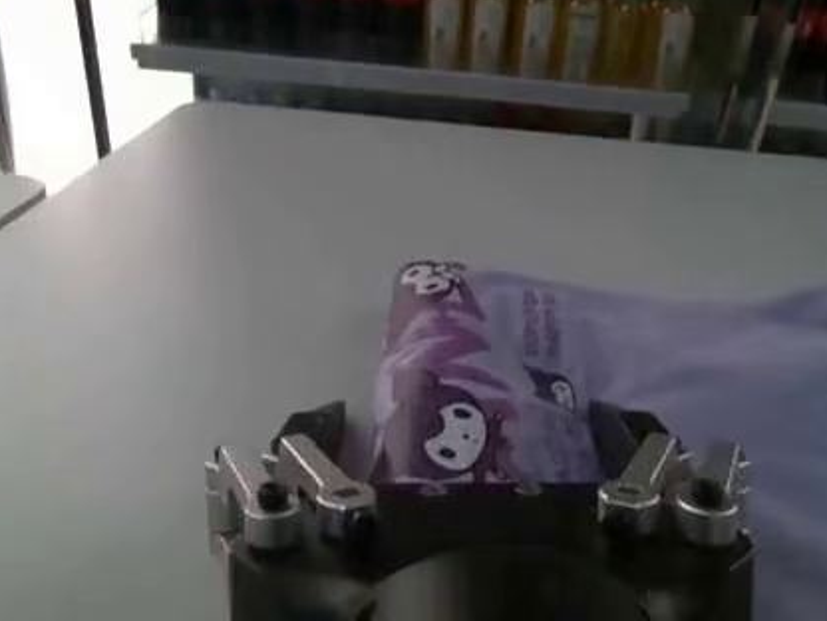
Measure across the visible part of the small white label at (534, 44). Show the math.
Actual size ≈ 11.2 cm
Edges: (530, 77), (540, 2)
Size in the image = √((540 − 530)² + (77 − 2)²) = 76 px
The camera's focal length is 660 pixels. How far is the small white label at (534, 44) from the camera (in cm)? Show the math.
Depth = focal length × actual size ÷ size in the image = 660 × 11.2 ÷ 76 = 97.3 cm
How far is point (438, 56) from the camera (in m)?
1.041
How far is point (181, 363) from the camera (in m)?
0.257
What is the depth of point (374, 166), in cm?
45.2
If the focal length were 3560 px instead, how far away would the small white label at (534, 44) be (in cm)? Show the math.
Depth = focal length × actual size ÷ size in the image = 3560 × 11.2 ÷ 76 = 524.6 cm
